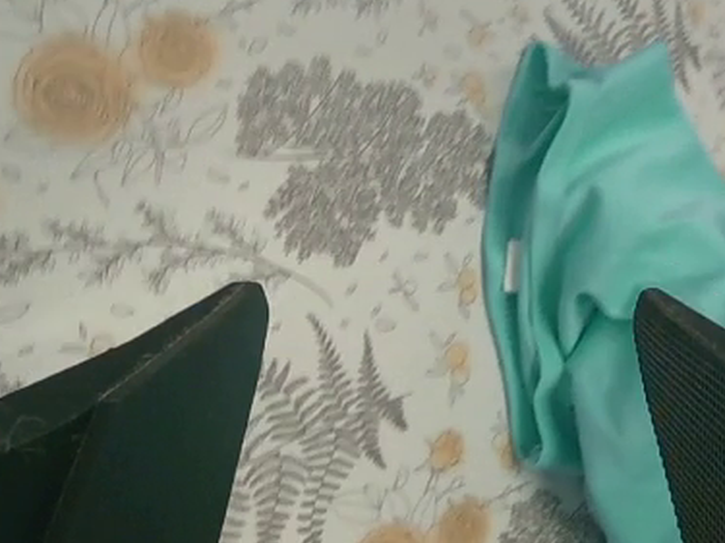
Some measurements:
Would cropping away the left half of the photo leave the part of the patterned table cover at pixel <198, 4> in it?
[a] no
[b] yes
[a]
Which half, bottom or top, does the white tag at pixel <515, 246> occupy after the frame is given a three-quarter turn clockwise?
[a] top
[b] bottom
[a]
